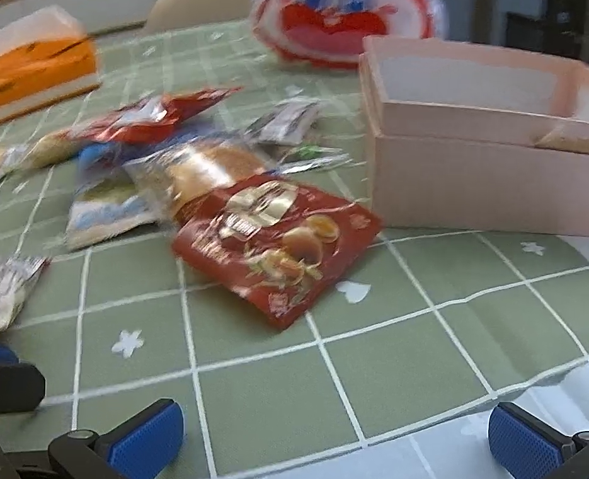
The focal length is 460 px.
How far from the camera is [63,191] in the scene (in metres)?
0.31

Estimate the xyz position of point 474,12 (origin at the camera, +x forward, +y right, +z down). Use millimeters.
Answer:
(2760, 1161, -1569)

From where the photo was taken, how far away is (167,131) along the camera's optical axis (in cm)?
26.2

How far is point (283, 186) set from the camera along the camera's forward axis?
0.24 metres

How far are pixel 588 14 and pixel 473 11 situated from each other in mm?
1096

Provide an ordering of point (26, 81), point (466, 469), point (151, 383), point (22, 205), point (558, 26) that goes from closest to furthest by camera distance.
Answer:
point (466, 469) → point (151, 383) → point (22, 205) → point (26, 81) → point (558, 26)

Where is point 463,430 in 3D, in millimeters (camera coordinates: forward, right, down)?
(143, 57, 64)

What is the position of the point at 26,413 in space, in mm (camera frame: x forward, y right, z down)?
(156, -108, 65)

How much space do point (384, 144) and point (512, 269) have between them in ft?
0.28

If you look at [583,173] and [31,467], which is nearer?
[31,467]

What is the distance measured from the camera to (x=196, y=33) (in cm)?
65.6

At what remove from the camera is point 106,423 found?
0.504 ft

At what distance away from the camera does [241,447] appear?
0.14 metres

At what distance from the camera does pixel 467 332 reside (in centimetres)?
17.8

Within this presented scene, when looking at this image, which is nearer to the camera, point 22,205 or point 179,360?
point 179,360

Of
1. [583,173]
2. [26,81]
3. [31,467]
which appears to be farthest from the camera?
[26,81]

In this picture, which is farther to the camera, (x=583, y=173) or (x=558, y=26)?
(x=558, y=26)

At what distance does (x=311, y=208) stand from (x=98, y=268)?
0.11m

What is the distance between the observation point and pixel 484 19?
2.73 m

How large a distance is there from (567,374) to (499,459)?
5.6 cm

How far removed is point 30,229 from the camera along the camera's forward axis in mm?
270

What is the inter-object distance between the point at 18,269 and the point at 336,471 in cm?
18.2

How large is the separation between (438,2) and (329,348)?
0.44 m
